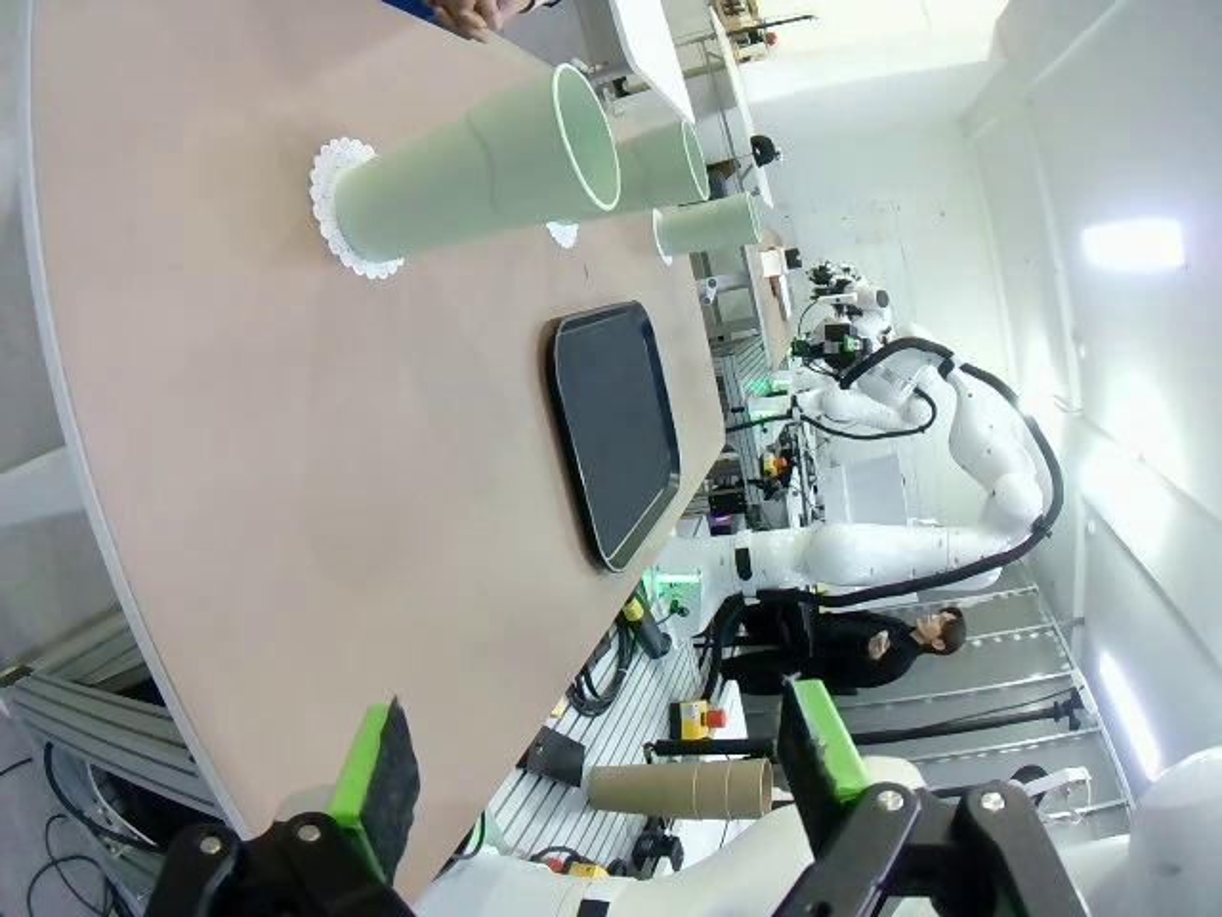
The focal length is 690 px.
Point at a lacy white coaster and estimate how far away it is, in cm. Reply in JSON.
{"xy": [340, 153], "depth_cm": 38.7}
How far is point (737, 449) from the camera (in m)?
2.816
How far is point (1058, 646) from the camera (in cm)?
414.3
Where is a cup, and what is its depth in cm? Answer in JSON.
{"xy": [527, 157], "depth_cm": 32.7}
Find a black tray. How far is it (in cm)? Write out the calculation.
Location: (604, 363)
Edge pixels: (591, 312), (642, 542)
Apparent size = √((642 − 591)² + (542 − 312)²) = 236 px
True size ≈ 26.4 cm
Distance = focal length × true size ÷ apparent size = 690 × 26.4 ÷ 236 = 77.2 cm
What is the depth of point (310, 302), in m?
0.358
